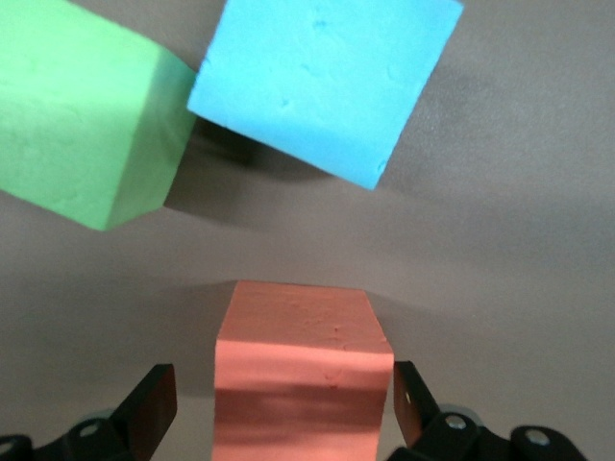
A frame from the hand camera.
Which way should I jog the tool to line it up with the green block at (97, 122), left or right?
Confirmed: left.

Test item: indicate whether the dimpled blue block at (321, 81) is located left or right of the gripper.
For the dimpled blue block at (321, 81), it's right.

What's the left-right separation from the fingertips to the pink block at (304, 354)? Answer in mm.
Something like 9 millimetres to the right.

